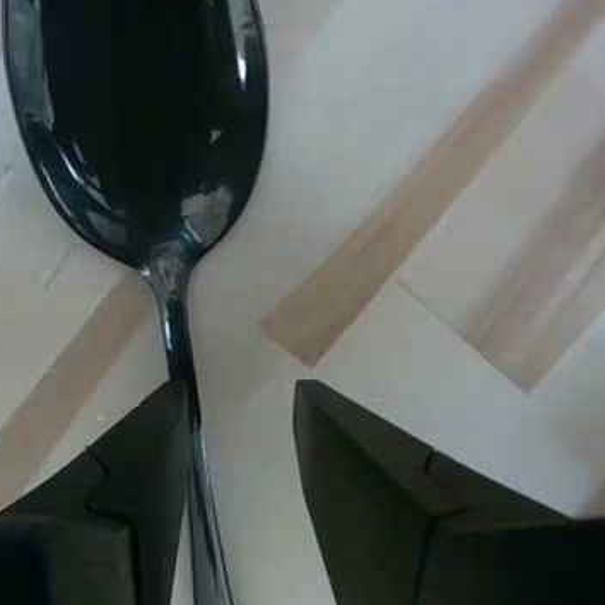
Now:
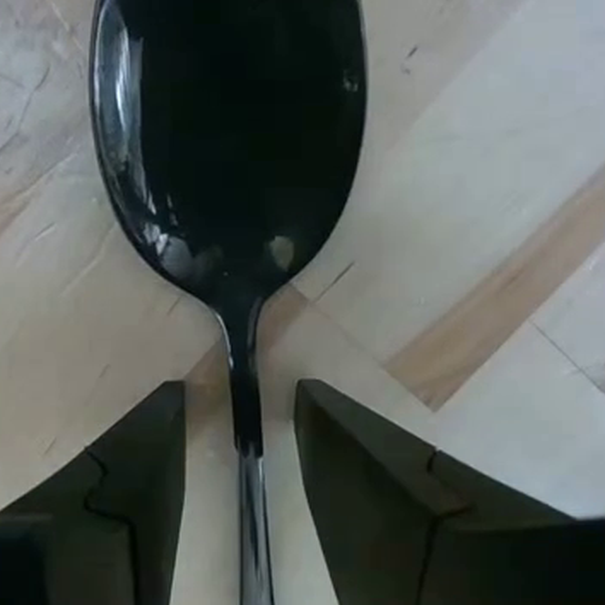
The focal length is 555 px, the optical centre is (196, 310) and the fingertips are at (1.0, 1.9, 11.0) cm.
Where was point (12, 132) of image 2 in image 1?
out of view
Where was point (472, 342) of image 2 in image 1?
[343, 300]
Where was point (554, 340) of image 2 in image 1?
[418, 294]
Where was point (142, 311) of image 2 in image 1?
[28, 277]
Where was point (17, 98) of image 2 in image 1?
out of view
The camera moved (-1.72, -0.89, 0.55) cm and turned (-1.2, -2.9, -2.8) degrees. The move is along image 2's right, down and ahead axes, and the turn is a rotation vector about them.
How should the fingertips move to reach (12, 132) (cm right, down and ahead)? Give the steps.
In image 1: out of view, so can't triangulate
Depth ~ 9.5 cm
Right of the camera = (x - centre x) * depth / focal length = (12 - 196) * 9.5 / 555 = -3.1 cm
Down from the camera = (y - centre y) * depth / focal length = (132 - 310) * 9.5 / 555 = -3.0 cm
From the fingertips = (right, down, depth) - fingertips = (-3.1, -3.0, 9.5) - (1.0, 1.9, 11.0) = (-4.1, -4.9, -1.5) cm
Between the fingers? no
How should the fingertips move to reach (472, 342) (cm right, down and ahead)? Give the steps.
In image 1: (343, 300)
Lens distortion: small
Corrected for the turn = (343, 300) rotated by (1.2, 2.9, 2.8) degrees = (374, 296)
Disparity in x = 374 - 472 = -98 px
Pixels from centre = 374 - 196 = 178 px
Depth = (focal length * move right - pixels from centre * move ahead) / disparity = (555 * (-1.72) - 178 * 0.55) / (-98) = (-954.6 - 97.9) / (-98) = -1052.5 / (-98) = 10.7 cm
Right of the camera = (x - centre x) * depth / focal length = (472 - 196) * 10.7 / 555 = 5.3 cm
Down from the camera = (y - centre y) * depth / focal length = (342 - 310) * 10.7 / 555 = 0.6 cm
From the fingertips = (right, down, depth) - fingertips = (5.3, 0.6, 10.7) - (1.0, 1.9, 11.0) = (4.3, -1.3, -0.3) cm
Between the fingers? maybe
